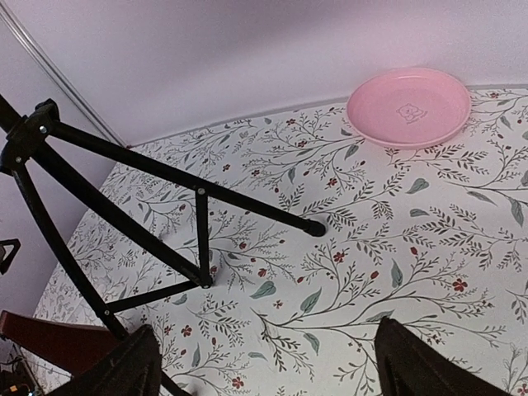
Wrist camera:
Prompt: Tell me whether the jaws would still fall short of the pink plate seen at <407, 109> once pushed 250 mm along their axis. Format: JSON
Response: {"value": true}

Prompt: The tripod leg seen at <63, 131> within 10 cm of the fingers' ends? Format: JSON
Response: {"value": false}

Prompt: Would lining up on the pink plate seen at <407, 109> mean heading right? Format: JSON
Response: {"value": true}

